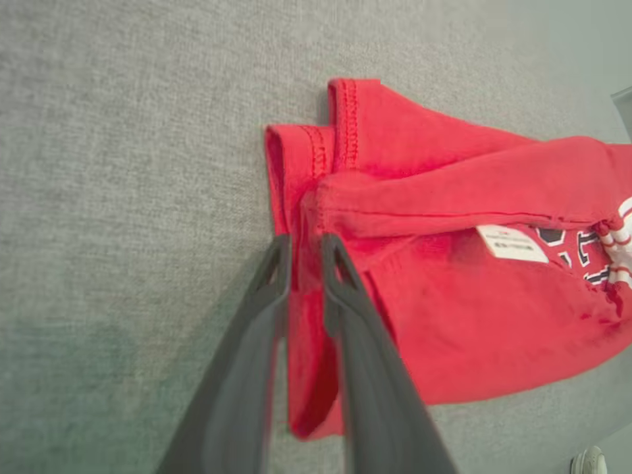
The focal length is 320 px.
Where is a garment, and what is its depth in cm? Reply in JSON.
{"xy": [399, 176], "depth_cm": 14.3}
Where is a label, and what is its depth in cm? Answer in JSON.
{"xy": [508, 242], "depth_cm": 15.9}
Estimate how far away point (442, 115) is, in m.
0.161
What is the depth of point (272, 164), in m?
0.118
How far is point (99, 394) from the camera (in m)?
0.084
